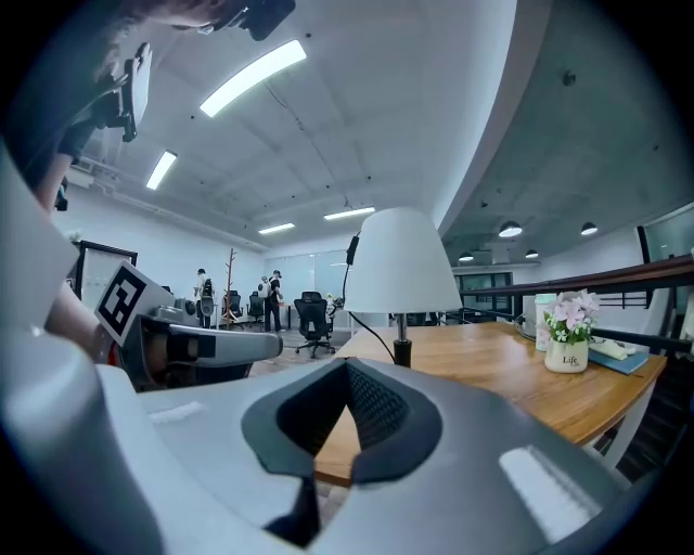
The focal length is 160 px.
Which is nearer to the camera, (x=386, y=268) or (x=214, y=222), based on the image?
(x=386, y=268)

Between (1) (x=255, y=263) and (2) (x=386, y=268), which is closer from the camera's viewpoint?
(2) (x=386, y=268)

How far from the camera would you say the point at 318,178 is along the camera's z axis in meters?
3.422

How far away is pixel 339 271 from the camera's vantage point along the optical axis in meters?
4.708

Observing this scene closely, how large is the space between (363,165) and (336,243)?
239.5 cm

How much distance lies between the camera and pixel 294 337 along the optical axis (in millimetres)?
3459

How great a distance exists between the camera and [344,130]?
2185 mm

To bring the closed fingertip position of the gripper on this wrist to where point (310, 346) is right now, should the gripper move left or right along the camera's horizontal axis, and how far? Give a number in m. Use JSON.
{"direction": "left", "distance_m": 0.641}

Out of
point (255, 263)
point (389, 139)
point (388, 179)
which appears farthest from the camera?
point (255, 263)

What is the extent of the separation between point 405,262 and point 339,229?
4.948 meters

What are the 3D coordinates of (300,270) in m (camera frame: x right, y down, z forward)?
(-1.493, -0.198, 5.103)

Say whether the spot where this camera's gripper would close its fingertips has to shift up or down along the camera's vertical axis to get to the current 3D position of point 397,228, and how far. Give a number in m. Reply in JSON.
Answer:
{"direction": "up", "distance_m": 0.127}

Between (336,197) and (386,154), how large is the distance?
1687mm

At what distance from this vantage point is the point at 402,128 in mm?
2065

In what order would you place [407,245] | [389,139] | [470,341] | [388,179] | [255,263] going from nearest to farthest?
[407,245] < [470,341] < [389,139] < [388,179] < [255,263]

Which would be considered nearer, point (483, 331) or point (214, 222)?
point (483, 331)

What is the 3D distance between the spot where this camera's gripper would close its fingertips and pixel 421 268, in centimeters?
16.4

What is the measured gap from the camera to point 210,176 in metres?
2.759

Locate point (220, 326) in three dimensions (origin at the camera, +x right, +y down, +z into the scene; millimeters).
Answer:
(-3547, 1403, 3802)

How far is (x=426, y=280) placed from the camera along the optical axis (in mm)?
207

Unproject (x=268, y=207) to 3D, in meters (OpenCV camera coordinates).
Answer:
(-2.429, -2.118, 4.517)

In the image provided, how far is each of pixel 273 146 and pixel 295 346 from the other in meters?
3.767

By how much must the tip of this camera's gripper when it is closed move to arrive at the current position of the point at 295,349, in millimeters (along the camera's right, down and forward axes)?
(-927, 1253, 2610)

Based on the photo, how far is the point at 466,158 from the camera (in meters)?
1.189

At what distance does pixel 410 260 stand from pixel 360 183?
4103 millimetres

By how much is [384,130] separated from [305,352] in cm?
397.3

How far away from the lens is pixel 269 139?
2.224 m
